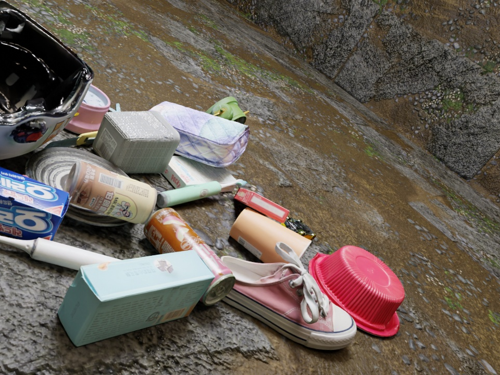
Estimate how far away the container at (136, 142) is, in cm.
83.2
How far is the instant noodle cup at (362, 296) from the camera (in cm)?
85.8
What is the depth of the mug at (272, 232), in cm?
80.5
